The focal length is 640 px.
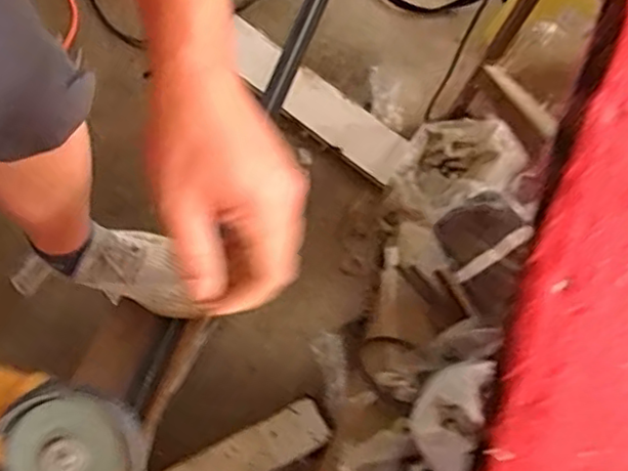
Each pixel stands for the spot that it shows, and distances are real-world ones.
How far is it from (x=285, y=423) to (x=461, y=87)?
755 millimetres

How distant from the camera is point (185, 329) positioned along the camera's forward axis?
0.941m

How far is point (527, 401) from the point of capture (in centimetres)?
38.0

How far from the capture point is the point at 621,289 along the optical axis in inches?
16.20

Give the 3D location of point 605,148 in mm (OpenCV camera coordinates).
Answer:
(173, -50, 439)

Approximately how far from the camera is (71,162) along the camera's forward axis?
0.637m

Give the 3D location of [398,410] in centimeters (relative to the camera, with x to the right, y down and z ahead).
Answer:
(11.6, 25.6, 94.5)

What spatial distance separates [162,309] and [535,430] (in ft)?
2.018

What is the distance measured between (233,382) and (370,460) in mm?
346

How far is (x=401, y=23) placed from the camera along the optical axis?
4.872 ft

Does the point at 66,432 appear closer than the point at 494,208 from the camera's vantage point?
Yes

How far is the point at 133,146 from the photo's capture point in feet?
4.242

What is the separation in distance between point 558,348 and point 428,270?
655mm

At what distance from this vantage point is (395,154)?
1.311 metres

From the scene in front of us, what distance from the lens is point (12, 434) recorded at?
42.3 cm

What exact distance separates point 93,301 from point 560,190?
0.973 meters

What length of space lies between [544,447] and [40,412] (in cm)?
32.4

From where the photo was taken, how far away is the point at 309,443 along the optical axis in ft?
3.700

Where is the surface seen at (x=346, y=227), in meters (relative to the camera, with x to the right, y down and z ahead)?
(0.055, -0.010, 1.302)
